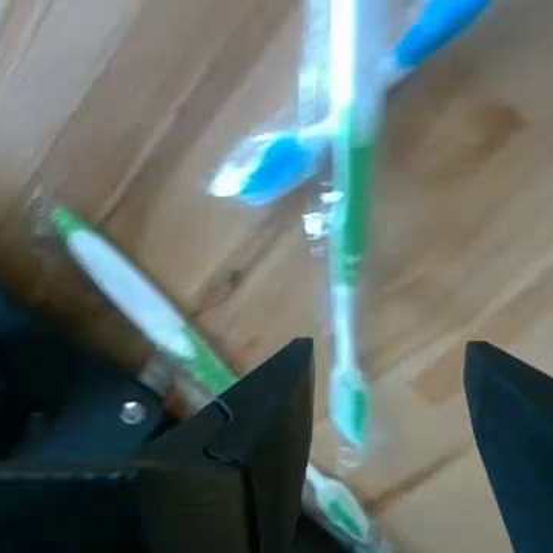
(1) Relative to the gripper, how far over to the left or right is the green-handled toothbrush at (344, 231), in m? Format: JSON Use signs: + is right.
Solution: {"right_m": -0.009}
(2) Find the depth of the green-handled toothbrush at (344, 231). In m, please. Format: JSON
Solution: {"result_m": 0.164}
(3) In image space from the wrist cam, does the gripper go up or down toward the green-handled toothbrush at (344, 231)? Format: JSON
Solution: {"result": "up"}
